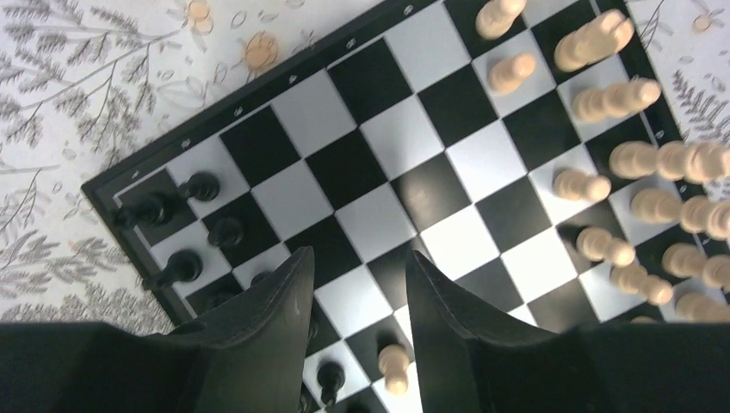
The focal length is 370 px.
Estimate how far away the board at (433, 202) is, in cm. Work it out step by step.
True size ≈ 28.3 cm
Opposite edges: (168, 314), (667, 104)
Apparent size = √((667 − 168)² + (314 − 104)²) = 541 px
Depth = focal length × true size ÷ apparent size = 370 × 28.3 ÷ 541 = 19.4 cm
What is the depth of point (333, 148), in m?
0.187
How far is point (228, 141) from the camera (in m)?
0.186
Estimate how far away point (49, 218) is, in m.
0.209
